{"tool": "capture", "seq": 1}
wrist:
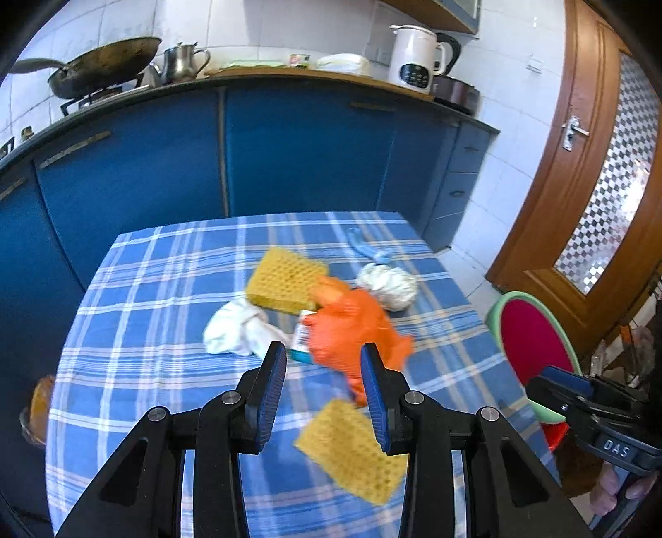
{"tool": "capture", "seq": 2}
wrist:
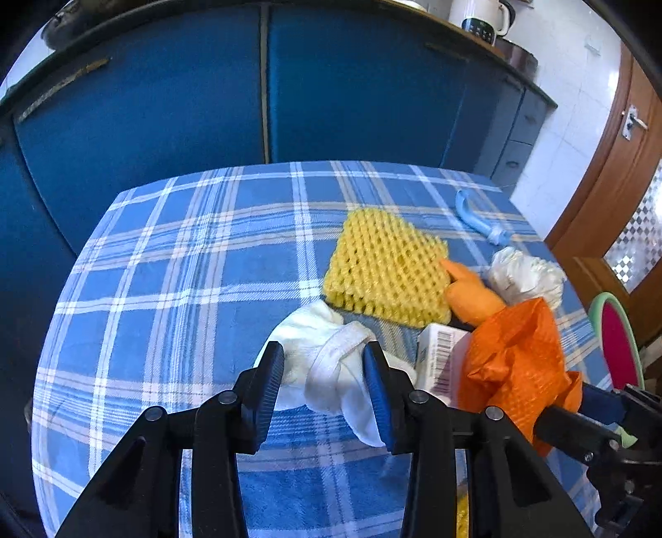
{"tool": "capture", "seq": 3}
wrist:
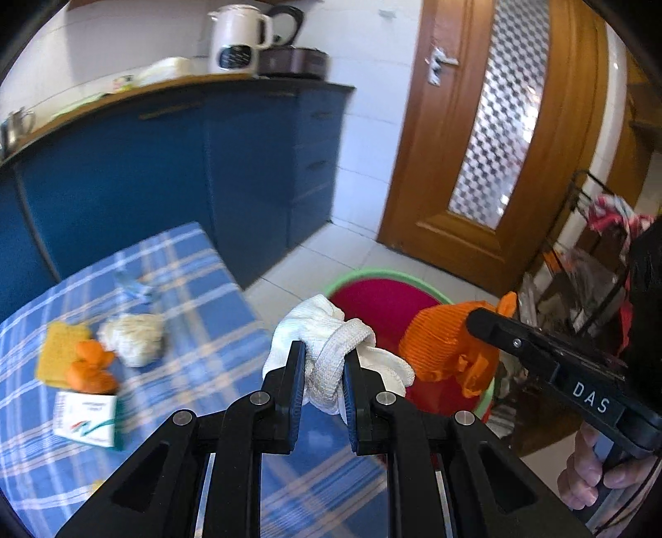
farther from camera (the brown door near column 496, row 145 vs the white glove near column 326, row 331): the brown door
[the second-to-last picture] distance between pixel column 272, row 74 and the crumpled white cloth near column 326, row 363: 37cm
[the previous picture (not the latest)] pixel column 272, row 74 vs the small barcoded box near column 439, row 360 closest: the small barcoded box near column 439, row 360
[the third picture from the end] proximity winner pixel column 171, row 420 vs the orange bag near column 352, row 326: pixel column 171, row 420
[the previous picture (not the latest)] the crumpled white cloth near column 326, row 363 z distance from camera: 11cm
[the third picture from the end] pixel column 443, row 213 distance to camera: 110cm
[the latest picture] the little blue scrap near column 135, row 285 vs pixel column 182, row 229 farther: pixel column 182, row 229
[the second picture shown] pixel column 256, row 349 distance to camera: 14cm
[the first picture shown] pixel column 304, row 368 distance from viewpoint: 23cm
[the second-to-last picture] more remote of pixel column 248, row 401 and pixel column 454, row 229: pixel column 454, row 229
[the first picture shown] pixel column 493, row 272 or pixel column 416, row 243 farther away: pixel column 493, row 272
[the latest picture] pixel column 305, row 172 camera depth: 100cm
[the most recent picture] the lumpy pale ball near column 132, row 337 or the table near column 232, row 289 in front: the lumpy pale ball
